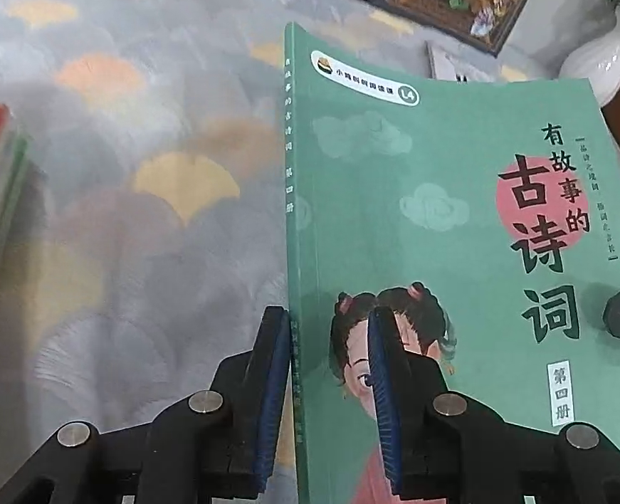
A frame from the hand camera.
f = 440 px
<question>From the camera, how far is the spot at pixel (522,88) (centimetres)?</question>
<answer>That's 18.9 cm.</answer>
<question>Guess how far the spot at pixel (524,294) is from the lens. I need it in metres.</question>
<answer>Approximately 0.162 m.</answer>
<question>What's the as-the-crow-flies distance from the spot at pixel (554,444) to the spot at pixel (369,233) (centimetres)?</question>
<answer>It comes to 9.6 cm.</answer>
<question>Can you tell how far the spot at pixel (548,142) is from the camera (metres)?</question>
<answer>Close to 0.179 m.</answer>
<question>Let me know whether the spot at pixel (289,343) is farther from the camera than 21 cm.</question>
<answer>No</answer>
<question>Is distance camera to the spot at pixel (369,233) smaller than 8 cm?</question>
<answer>No</answer>
